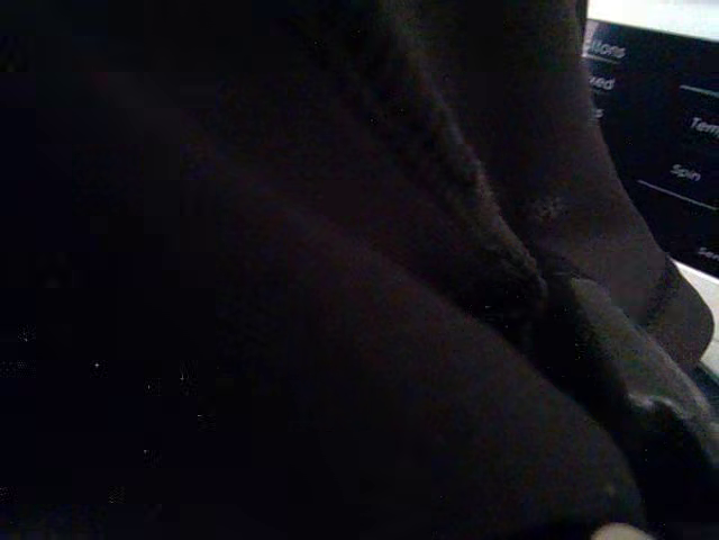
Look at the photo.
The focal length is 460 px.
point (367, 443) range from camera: 6.0 cm
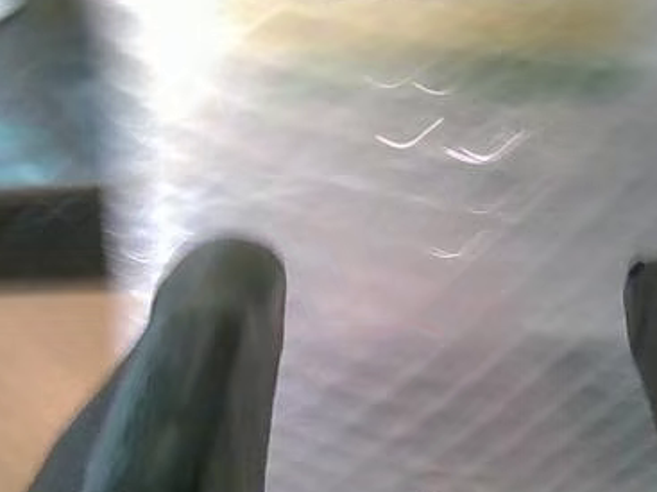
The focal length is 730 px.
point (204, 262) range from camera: 8.7 cm
